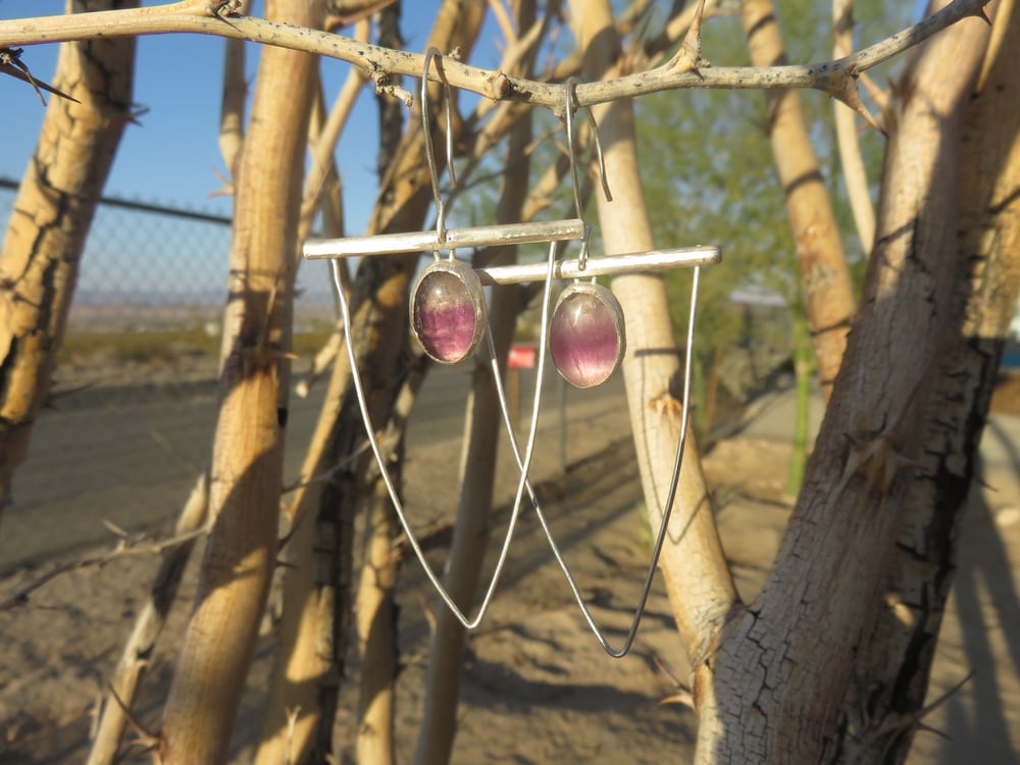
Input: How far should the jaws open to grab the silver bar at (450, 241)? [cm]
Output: Maybe 0.2 centimetres.
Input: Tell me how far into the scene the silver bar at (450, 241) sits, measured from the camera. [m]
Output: 0.136 metres, roughly.
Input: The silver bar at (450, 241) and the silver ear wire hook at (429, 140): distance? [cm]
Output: About 1.2 centimetres, straight-line.
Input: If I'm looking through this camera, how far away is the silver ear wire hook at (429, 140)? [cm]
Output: Somewhere near 13.2 centimetres.
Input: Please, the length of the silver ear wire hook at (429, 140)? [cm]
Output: I'd say 2.3 centimetres.
